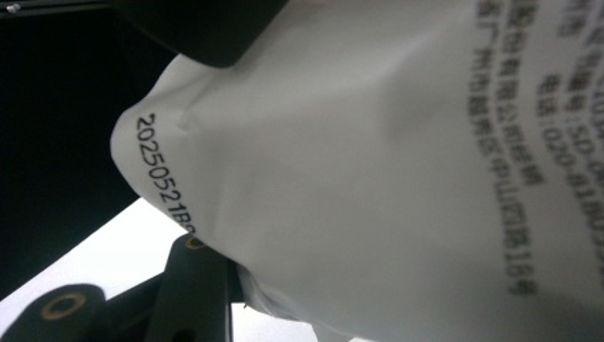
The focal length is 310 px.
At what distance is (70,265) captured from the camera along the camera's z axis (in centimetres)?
33.6

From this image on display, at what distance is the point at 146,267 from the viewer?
0.998ft

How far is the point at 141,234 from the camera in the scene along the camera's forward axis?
1.178 ft

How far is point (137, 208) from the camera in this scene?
41.8 cm

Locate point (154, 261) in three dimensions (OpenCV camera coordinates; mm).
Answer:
(-147, 91, 308)

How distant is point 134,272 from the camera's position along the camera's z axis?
0.299 metres

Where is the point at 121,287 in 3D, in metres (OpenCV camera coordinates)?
(-0.167, 0.108, 0.286)

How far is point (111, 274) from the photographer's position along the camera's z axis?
30.6 cm

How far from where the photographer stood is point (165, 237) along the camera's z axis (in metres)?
0.342

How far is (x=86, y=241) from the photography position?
37.2cm

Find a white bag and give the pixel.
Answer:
(385,187)
